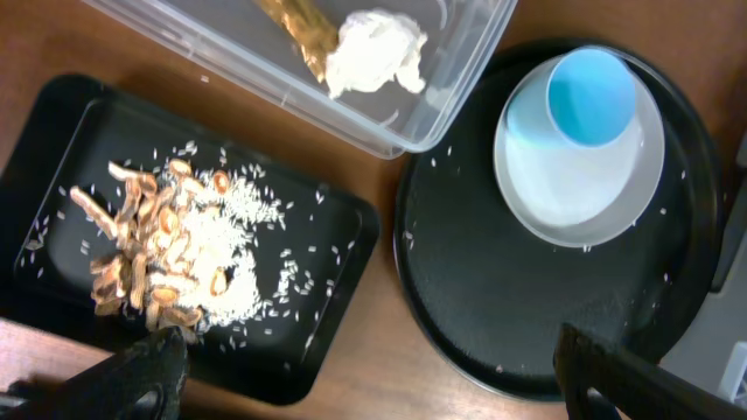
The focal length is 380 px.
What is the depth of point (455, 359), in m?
0.363
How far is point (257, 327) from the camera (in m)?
0.342
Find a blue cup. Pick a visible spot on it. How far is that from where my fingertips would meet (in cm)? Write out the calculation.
Where the fingertips would meet: pixel (370, 345), depth ≈ 9.5 cm
Blue cup: pixel (572, 106), depth ≈ 31.8 cm
Forward = object depth - fingertip depth = 31.8 - 9.5 = 22.3 cm
Right of the fingertips ≈ 16.8 cm
Down from the fingertips ≈ -12.2 cm
Total distance = √(forward² + right² + down²) = √(22.3² + 16.8² + (-12.2)²) = 30.5 cm
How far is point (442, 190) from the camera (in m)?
0.366
